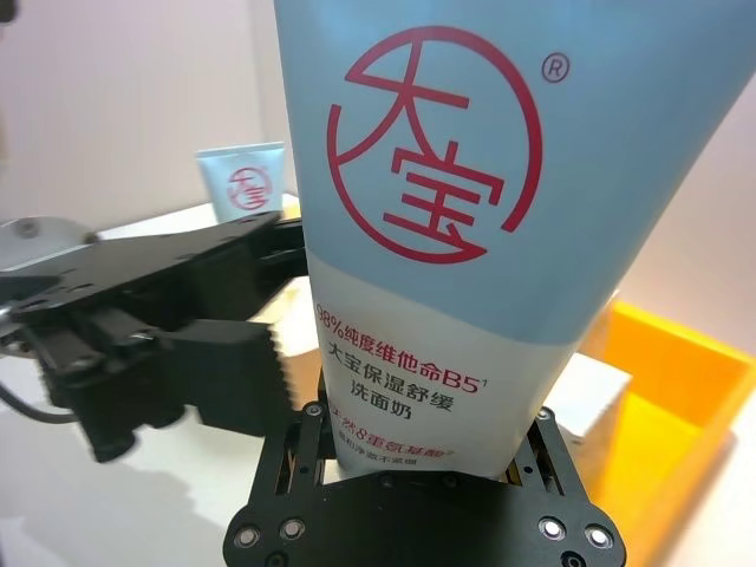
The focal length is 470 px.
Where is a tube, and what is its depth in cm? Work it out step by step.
Location: (242, 176)
Edge pixels: (207, 186), (283, 178)
Apparent span = √((283 − 207)² + (186 − 178)²) = 76 px
Physical span ≈ 6.8 cm
Distance = focal length × physical span / apparent span = 470 × 6.8 / 76 = 42.1 cm
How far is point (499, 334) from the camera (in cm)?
8.7
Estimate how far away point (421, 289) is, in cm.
8.6
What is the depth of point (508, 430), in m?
0.110
